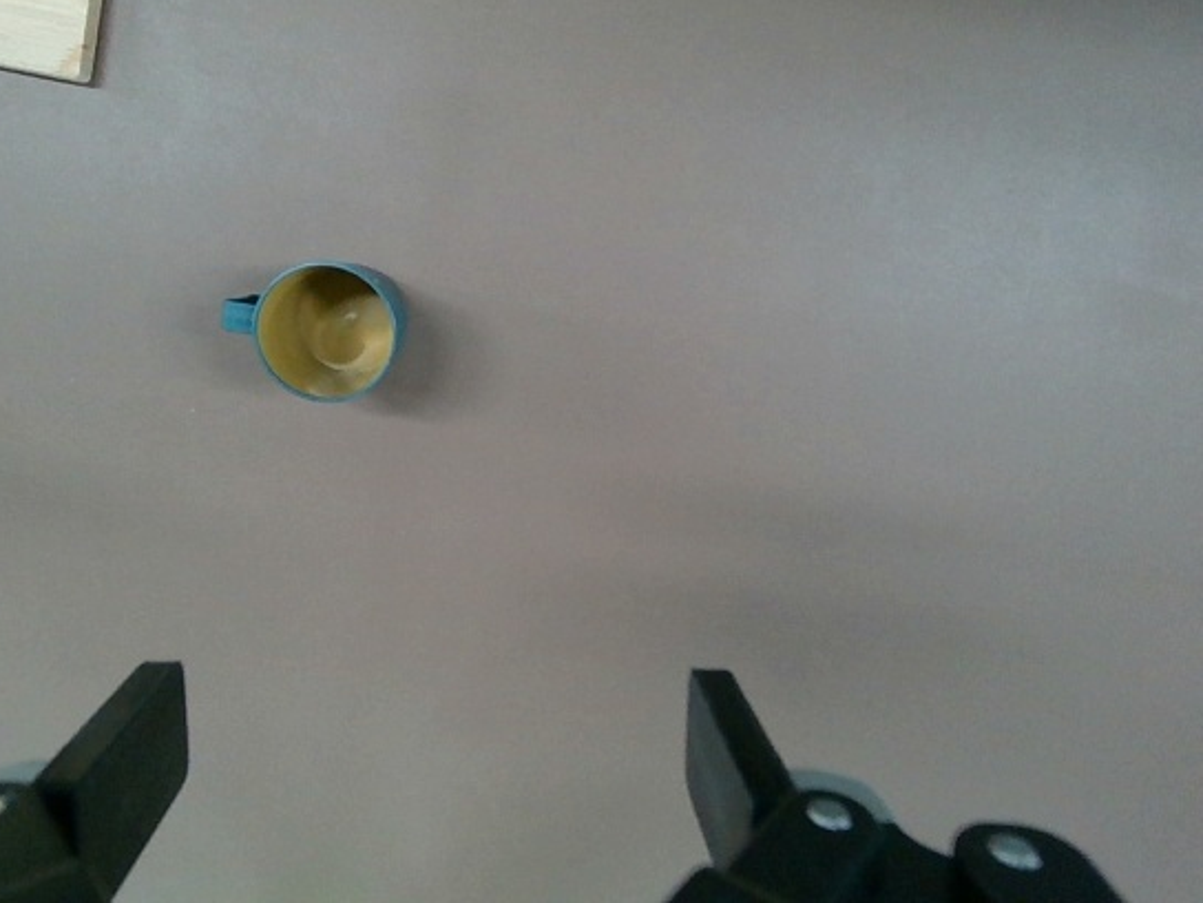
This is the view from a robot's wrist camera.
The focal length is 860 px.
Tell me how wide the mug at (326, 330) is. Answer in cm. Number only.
9.1
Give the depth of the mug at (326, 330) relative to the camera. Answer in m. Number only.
0.583
